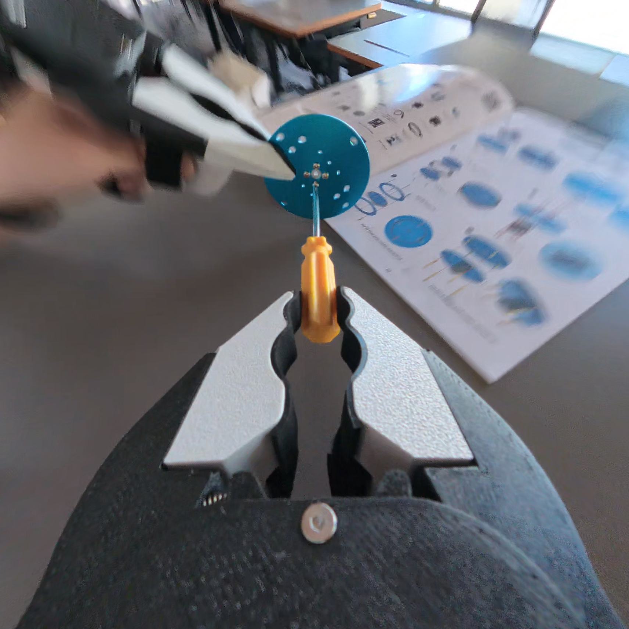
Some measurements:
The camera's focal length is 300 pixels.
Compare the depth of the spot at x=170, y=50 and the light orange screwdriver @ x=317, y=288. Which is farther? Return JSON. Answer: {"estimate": "spot at x=170, y=50"}
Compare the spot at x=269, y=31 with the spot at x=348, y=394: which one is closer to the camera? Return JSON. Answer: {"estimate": "spot at x=348, y=394"}
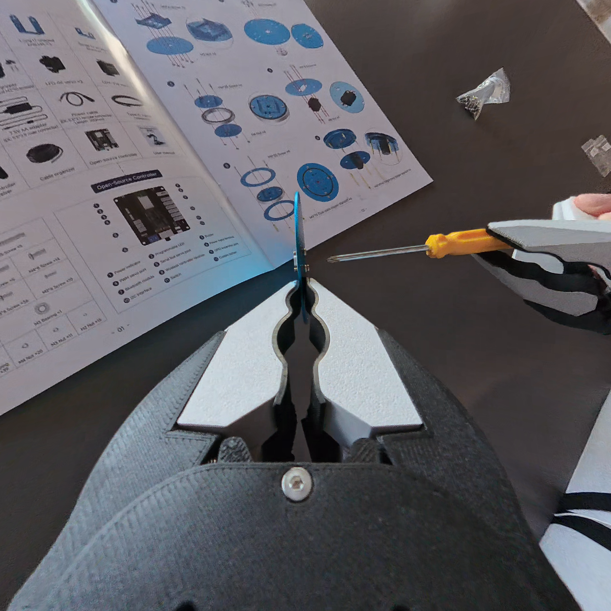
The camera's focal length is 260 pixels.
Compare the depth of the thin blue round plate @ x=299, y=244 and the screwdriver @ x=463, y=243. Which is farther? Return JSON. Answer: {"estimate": "screwdriver"}
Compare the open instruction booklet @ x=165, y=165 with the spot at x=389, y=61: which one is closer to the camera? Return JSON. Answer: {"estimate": "open instruction booklet @ x=165, y=165"}
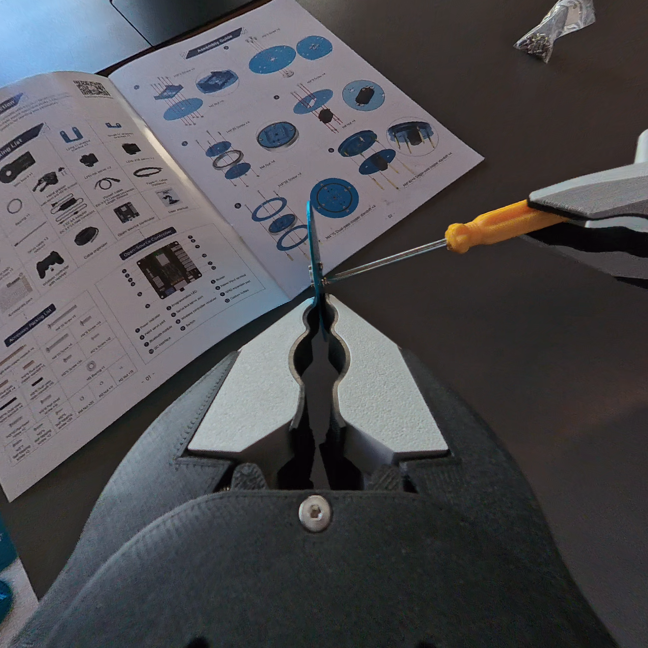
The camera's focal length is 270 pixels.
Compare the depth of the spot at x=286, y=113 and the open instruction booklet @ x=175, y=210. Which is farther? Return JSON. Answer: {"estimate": "spot at x=286, y=113"}
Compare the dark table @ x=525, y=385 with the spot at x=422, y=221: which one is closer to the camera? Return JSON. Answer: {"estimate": "dark table @ x=525, y=385"}
